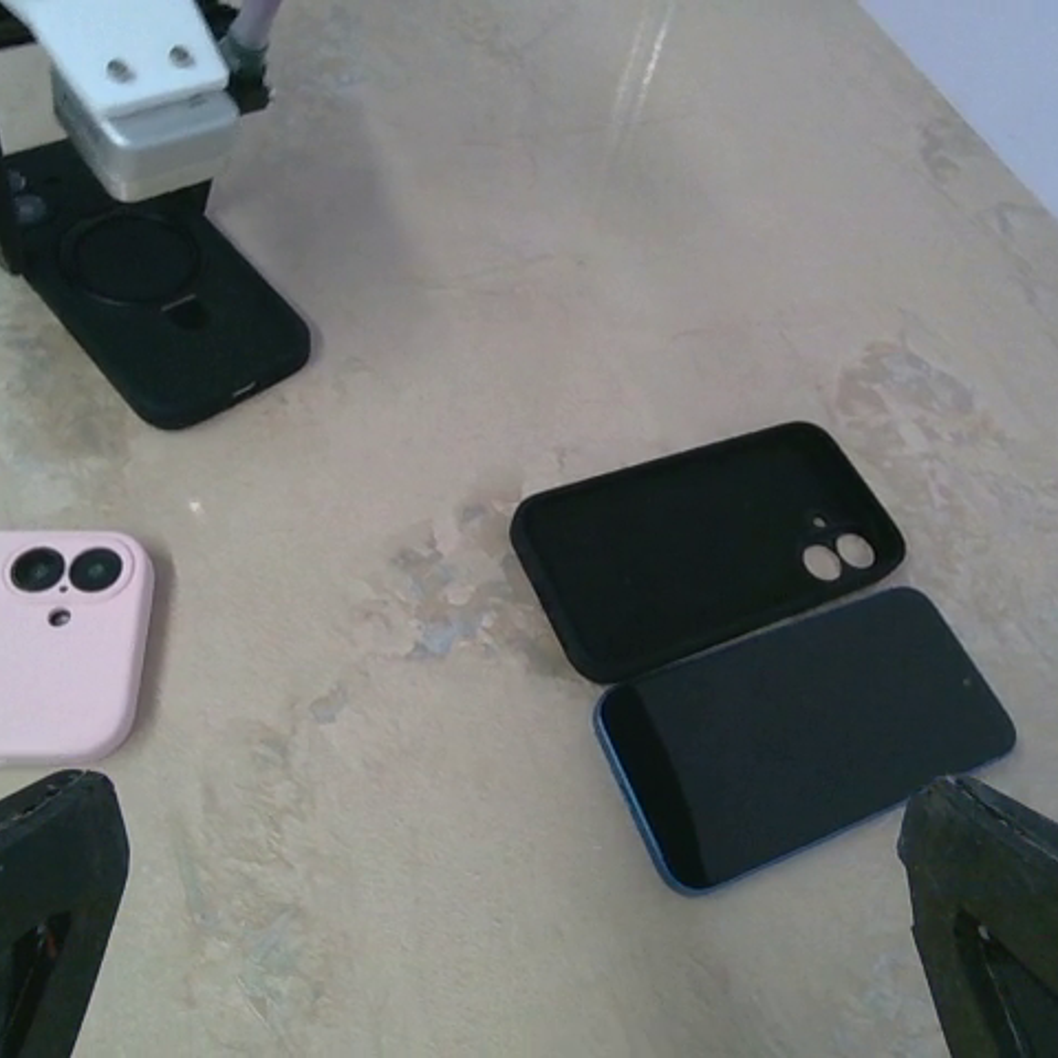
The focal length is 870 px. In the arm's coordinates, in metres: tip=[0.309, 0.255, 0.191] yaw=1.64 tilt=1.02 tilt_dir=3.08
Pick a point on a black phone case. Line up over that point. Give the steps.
Black phone case: pixel (660, 560)
Where the gripper would land: (381, 959)
Gap right in the picture: about 0.092 m
Gap up in the picture: about 0.137 m
Picture right, in the arm's axes = (cos(yaw), sin(yaw)) = (cos(1.64), sin(1.64)) = (-0.069, 0.998)
Picture up, in the arm's axes = (-sin(yaw), cos(yaw)) = (-0.998, -0.069)
Move = gap right * picture right + gap up * picture up = 0.092 * (-0.069, 0.998) + 0.137 * (-0.998, -0.069) = (-0.143, 0.082) m
New position = tip + move = (0.309, 0.255) + (-0.143, 0.082) = (0.166, 0.337) m
Distance to move = sqrt((-0.143)^2 + 0.082^2) = 0.165 m
Already lined up (within 0.02 m)? 0.165 >= 0.02, so no
